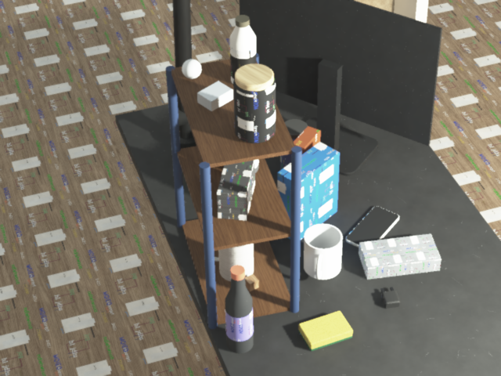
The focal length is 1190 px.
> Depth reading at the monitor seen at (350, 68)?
9.8 ft.
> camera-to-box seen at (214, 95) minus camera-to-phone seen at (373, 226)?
-1.3 ft.
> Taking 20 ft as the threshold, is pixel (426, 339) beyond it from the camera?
No.
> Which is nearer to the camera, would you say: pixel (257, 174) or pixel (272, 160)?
Pixel (257, 174).
